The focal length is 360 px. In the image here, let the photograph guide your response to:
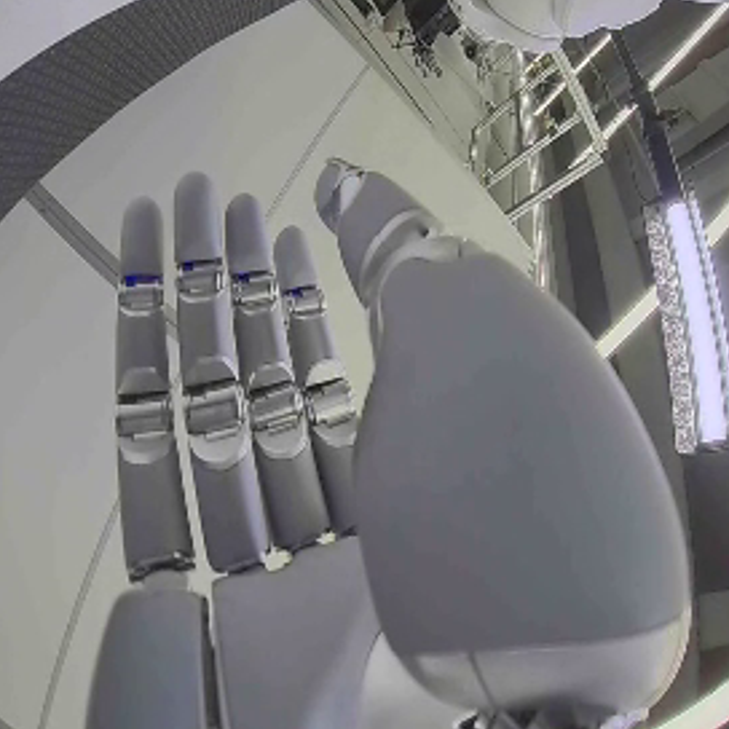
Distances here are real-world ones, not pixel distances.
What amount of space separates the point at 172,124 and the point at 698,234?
1.316 m

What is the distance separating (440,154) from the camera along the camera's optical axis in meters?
1.330

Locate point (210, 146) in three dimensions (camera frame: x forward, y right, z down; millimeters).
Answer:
(1018, -504, -544)

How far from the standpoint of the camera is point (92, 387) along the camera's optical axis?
34.88 inches

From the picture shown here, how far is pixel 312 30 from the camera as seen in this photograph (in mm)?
1112

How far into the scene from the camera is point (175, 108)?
0.900 meters

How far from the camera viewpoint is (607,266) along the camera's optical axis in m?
2.333

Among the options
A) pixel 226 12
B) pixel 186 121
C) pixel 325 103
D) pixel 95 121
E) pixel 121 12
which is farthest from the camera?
pixel 325 103

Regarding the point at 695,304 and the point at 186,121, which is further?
the point at 186,121

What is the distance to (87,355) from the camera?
2.779 ft

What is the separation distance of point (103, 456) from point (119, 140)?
0.744m

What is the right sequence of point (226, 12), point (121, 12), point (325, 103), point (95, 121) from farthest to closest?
point (325, 103)
point (226, 12)
point (95, 121)
point (121, 12)

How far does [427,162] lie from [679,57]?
7.538 feet

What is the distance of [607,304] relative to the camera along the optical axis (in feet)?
7.434

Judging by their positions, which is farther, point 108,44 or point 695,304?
point 695,304

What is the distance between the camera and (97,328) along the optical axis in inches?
33.38

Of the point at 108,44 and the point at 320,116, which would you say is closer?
the point at 108,44

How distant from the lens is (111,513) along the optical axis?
1.002 m

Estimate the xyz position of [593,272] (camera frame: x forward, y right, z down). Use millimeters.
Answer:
(2429, 1786, -551)

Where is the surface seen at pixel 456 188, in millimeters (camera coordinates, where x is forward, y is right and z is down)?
(1338, 365, -558)

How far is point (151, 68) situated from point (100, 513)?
1.106 meters

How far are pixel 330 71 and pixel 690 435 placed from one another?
145.1cm

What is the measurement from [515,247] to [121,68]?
4.546 feet
